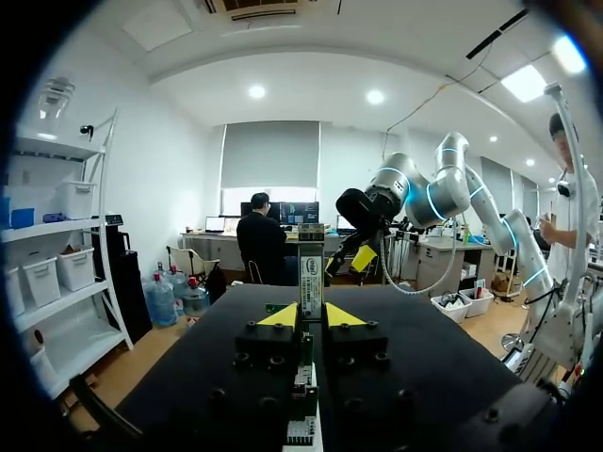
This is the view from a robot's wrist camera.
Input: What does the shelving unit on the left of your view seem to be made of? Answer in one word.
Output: Metal
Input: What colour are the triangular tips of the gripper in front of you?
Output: The triangular gripper tips are yellow.
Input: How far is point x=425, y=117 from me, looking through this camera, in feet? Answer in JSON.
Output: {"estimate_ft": 7.3}
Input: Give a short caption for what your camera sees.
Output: Robot workspace in a bright office
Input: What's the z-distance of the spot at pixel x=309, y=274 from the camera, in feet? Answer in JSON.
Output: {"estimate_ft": 0.4}
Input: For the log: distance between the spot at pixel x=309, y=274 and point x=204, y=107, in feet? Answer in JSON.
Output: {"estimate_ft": 10.3}
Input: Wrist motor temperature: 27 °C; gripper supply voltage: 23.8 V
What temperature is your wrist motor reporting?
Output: My wrist motor is reporting 27 °C.
